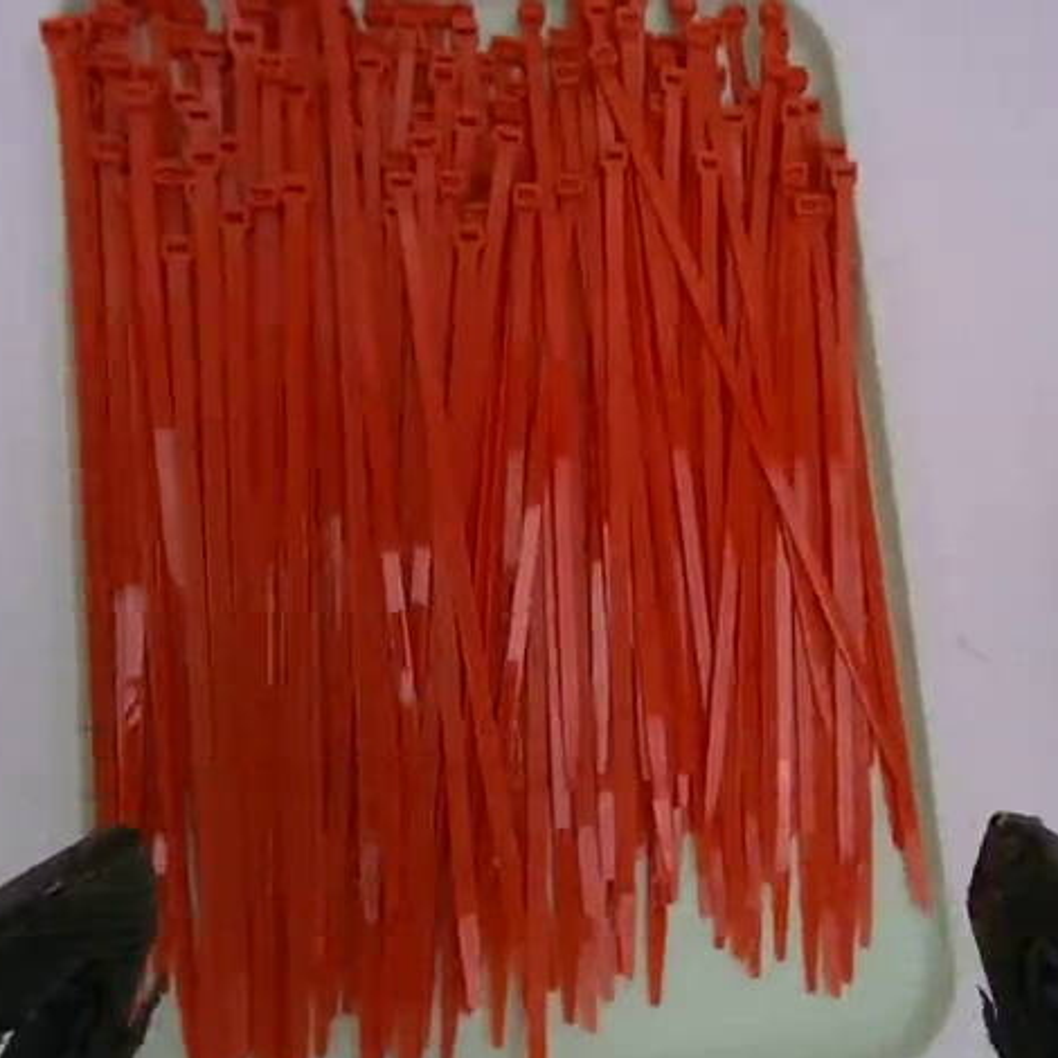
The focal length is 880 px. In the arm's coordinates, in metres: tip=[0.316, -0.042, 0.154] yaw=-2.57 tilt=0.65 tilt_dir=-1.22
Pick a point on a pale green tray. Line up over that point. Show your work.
Pale green tray: at (845, 1020)
Where the gripper would land: (472, 765)
Error right in the picture ≈ 0.124 m
Error up in the picture ≈ -0.086 m
Picture right, in the arm's axes = (cos(yaw), sin(yaw)) = (cos(-2.57), sin(-2.57)) = (-0.841, -0.541)
Picture up, in the arm's axes = (-sin(yaw), cos(yaw)) = (0.541, -0.841)
Move = error right * picture right + error up * picture up = 0.124 * (-0.841, -0.541) + (-0.086) * (0.541, -0.841) = (-0.151, 0.005) m
Target = tip + move = (0.316, -0.042) + (-0.151, 0.005) = (0.165, -0.037) m
Distance to move = sqrt((-0.151)^2 + 0.005^2) = 0.151 m
Already lined up (within 0.02 m)? 0.151 >= 0.02, so no
